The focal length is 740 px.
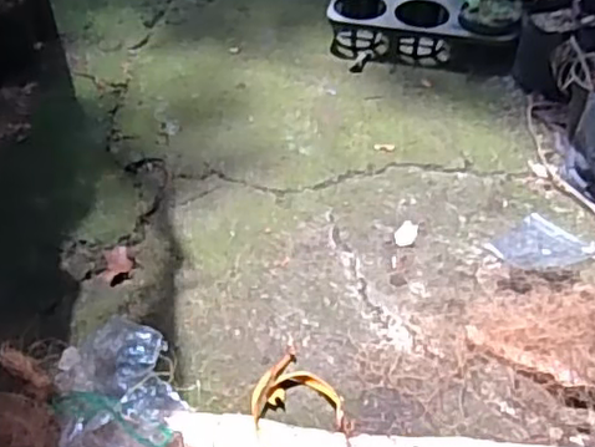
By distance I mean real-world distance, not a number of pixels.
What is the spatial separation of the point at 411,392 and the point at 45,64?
880 mm

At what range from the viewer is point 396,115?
4.022ft

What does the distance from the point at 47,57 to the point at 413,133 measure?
65.2 cm

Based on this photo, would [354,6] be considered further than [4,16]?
Yes

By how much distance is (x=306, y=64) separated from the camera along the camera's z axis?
1.330m

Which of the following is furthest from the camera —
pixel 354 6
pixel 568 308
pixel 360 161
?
pixel 354 6

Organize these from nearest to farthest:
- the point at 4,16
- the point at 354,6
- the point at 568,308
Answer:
the point at 568,308 → the point at 4,16 → the point at 354,6

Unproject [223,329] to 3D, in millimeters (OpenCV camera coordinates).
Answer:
(-91, 130, 896)

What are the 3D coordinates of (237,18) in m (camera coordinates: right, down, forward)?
(-0.117, -0.380, 1.429)

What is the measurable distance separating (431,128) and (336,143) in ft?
0.496

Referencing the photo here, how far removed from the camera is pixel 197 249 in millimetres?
996

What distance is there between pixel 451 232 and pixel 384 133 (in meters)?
0.233

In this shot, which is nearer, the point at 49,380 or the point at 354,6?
the point at 49,380

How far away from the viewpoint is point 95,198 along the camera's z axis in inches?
41.57

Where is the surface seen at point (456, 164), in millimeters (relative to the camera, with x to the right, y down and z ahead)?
(228, -82, 1133)

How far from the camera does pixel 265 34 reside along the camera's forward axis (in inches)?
54.85

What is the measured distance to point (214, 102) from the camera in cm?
123.8

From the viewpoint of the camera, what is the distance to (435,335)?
88.3cm

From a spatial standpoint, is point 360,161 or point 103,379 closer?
point 103,379

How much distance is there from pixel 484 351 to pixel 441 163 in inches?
14.21

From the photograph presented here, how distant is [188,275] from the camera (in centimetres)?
96.2

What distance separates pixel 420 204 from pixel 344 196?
4.13 inches

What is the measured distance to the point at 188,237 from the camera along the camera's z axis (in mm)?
1013
